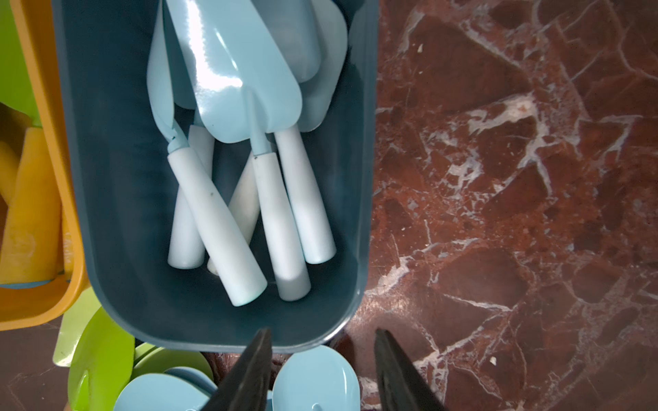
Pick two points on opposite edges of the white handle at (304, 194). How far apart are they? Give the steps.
True size ≈ 2.2 cm
Edge pixels: (289, 199), (319, 190)
Size in the image = √((319 − 289)² + (199 − 190)²) = 31 px
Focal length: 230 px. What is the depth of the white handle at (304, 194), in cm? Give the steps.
Distance = focal length × true size / size in the image = 230 × 2.2 / 31 = 16.3 cm
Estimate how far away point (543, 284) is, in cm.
19.4
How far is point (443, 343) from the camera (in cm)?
20.4
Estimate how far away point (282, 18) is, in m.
0.148
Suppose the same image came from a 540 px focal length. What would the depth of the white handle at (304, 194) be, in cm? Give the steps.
Distance = focal length × true size / size in the image = 540 × 2.2 / 31 = 38.3 cm
